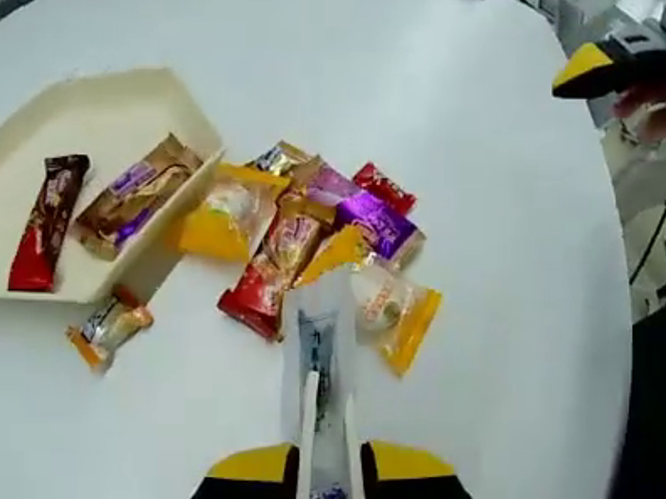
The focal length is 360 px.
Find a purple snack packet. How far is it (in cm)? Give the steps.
Location: (389, 231)
Edges: (342, 199), (413, 253)
Apparent span = sqrt((413 - 342)**2 + (253 - 199)**2) = 89 px
True span ~ 5.3 cm
Depth = focal length * true span / apparent span = 360 * 5.3 / 89 = 21.4 cm
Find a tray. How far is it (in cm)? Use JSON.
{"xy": [111, 116], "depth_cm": 21.8}
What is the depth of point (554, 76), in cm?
49.1
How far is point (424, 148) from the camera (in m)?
0.267
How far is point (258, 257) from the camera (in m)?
0.181
